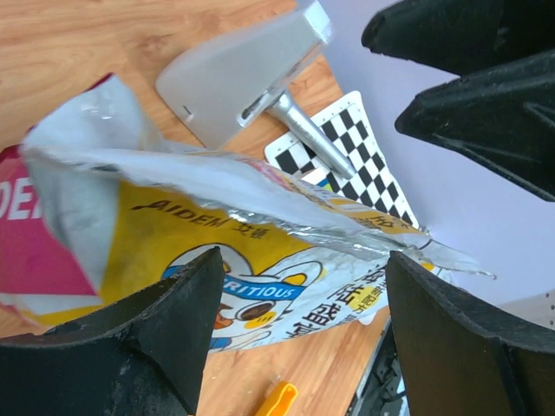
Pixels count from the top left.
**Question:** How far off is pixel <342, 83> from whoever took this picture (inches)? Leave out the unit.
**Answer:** 31.2

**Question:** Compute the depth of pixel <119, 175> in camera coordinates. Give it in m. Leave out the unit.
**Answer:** 0.101

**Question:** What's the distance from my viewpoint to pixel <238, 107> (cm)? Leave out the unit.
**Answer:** 42.0

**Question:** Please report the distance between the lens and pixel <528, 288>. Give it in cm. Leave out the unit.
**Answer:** 80.7

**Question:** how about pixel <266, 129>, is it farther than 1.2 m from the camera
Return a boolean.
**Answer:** False

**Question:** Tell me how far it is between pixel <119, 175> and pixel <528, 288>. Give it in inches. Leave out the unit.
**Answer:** 37.7

